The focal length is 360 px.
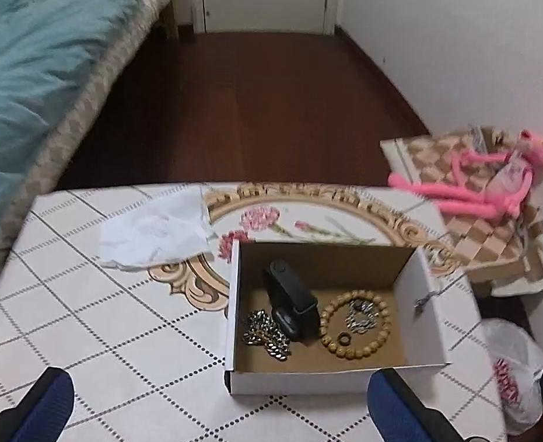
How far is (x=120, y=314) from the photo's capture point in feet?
1.063

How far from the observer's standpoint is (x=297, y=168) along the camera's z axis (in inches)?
46.97

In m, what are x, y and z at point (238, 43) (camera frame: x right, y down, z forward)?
(-0.165, -1.079, 1.977)

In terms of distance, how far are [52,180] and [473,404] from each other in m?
0.660

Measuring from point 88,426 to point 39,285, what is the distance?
176mm

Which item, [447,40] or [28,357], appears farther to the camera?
[447,40]

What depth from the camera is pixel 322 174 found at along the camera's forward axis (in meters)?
1.187

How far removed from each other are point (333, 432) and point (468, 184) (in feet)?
2.677

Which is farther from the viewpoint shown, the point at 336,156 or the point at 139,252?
the point at 336,156

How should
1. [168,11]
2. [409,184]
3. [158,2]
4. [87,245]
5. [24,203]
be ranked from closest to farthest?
1. [87,245]
2. [24,203]
3. [409,184]
4. [158,2]
5. [168,11]

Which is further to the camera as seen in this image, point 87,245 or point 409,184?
point 409,184

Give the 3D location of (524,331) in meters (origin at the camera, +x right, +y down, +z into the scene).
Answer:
(0.614, 0.232, 0.667)

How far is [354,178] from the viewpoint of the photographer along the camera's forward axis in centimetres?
118.9

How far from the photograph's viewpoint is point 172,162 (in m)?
1.171

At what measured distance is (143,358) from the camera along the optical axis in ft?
0.973

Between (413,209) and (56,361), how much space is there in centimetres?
46.1

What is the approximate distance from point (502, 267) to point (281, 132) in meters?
0.904

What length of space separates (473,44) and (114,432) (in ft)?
4.259

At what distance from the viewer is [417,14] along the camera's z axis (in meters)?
1.220

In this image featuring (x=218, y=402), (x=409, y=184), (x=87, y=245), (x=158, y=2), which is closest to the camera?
(x=218, y=402)

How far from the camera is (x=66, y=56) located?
55.9 cm

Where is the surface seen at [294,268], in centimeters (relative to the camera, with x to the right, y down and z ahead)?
(2.2, 4.5, 33.7)

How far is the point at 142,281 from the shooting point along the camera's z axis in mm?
352
